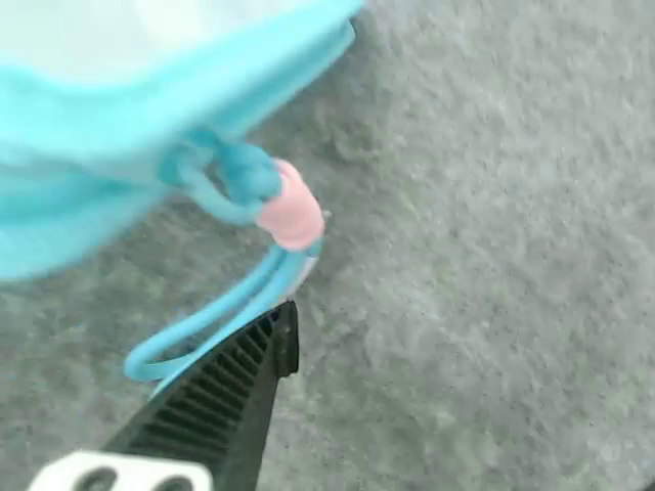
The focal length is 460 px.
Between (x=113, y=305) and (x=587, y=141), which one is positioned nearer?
(x=113, y=305)

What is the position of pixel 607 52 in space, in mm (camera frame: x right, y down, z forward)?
(138, -99, 236)

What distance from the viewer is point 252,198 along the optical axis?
131 millimetres

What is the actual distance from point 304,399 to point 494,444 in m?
0.07

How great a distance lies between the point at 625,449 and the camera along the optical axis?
7.32 inches

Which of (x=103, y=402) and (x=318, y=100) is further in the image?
(x=318, y=100)

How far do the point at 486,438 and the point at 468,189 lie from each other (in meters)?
0.10

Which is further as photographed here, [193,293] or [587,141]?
[587,141]

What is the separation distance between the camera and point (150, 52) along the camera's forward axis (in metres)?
0.19

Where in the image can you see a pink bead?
[292,217]

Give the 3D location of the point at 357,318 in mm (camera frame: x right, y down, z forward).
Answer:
(8, 28, 181)

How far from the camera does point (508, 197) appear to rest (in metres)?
0.20

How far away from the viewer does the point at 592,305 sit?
0.653 feet

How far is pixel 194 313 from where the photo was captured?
171mm

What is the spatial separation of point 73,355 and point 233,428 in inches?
4.09

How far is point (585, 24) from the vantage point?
9.35 inches

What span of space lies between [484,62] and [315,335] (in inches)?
5.96

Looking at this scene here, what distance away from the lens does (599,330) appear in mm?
197
